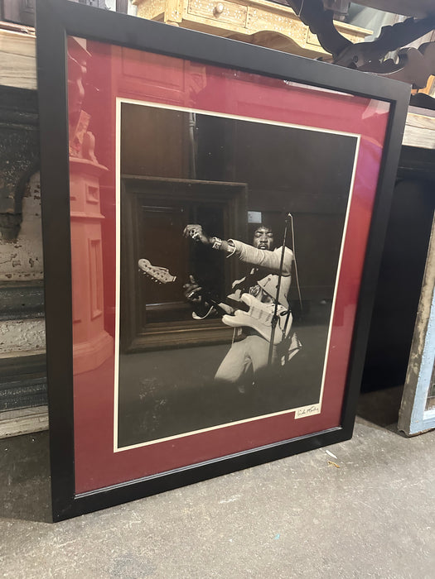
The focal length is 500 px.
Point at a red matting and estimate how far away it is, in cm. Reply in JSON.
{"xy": [234, 102], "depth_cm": 74.3}
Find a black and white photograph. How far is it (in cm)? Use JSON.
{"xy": [224, 266], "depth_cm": 80.7}
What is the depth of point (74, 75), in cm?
65.4
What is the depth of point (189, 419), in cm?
84.2
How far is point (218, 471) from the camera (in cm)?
87.5
